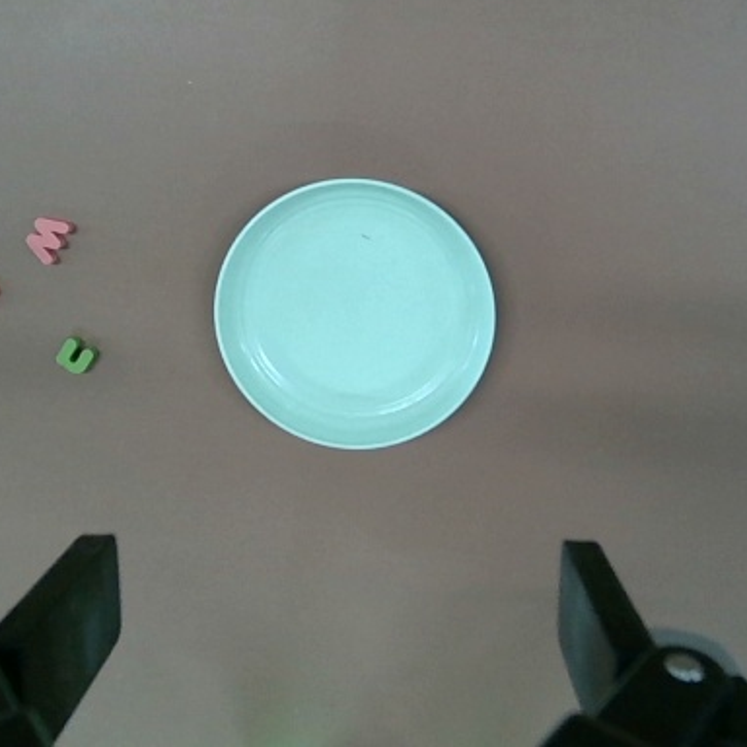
Operator: How far would my fingertips travel in a straight line to get to the green plate at (355, 300)?
Robot: It measures 0.39 m.
